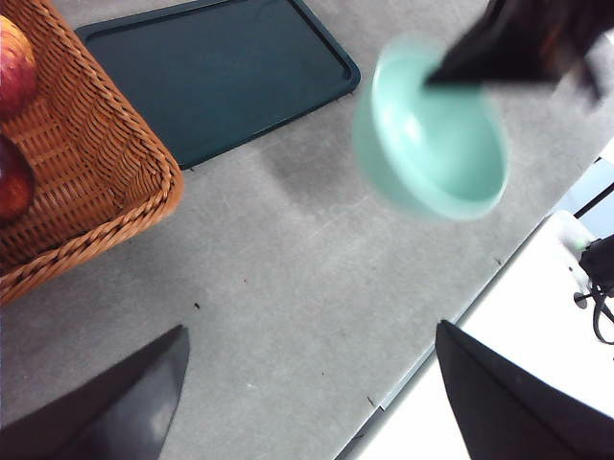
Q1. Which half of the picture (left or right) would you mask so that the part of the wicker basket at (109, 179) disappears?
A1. left

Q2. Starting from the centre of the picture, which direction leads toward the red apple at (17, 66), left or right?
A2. left

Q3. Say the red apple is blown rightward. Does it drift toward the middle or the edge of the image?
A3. the middle

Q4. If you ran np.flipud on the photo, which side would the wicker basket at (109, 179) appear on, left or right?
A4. left

